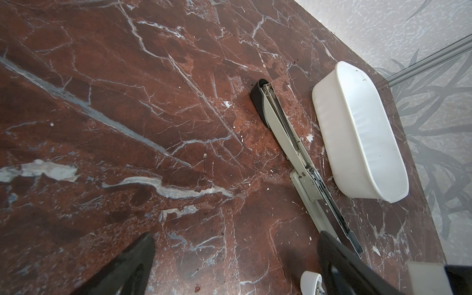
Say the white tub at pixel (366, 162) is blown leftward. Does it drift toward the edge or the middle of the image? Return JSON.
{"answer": "the middle"}
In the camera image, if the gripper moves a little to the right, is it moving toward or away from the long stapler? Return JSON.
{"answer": "toward"}
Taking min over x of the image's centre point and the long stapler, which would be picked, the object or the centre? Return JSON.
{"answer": "the centre"}
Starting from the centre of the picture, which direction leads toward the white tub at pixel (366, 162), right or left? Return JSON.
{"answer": "right"}
